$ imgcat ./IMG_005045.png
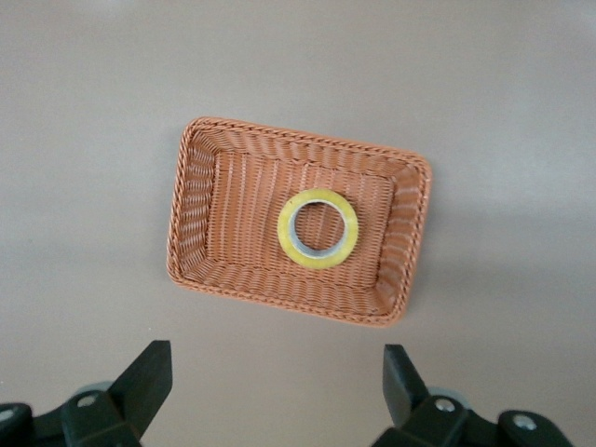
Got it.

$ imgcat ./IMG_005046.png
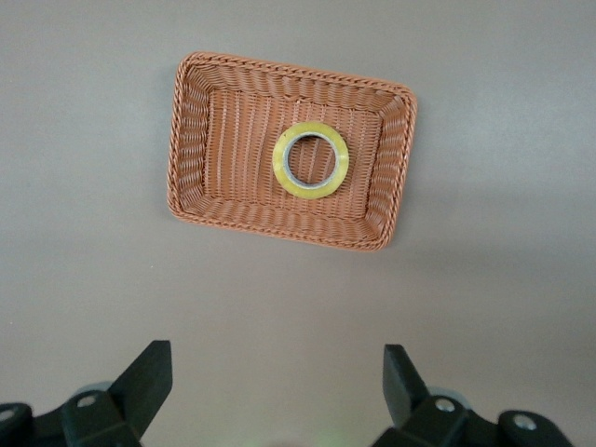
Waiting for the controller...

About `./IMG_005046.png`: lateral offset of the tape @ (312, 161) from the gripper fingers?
2.8 cm right
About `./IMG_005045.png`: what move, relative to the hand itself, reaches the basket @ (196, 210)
14.7 cm left / 5.5 cm up / 38.1 cm forward
